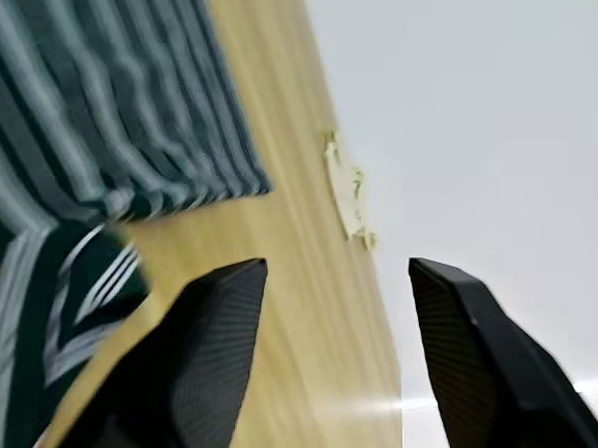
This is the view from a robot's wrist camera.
**If you measured from the camera, would the surface at (312, 57) or the surface at (223, 413) be closer?**
It's the surface at (223, 413).

**Estimate depth: the surface at (325, 34).**
The depth is 0.650 metres.

**i need the depth for the surface at (385, 108)**
Close to 0.654 metres.

**The surface at (473, 87) and the surface at (420, 247): which of them is farther from the lens?**
The surface at (420, 247).

**What's the length of the vector from the surface at (473, 87) to the surface at (385, 108)?**
Around 0.164 metres.

**Looking at this photo, what's the depth of the surface at (394, 58)?**
0.627 metres, roughly.

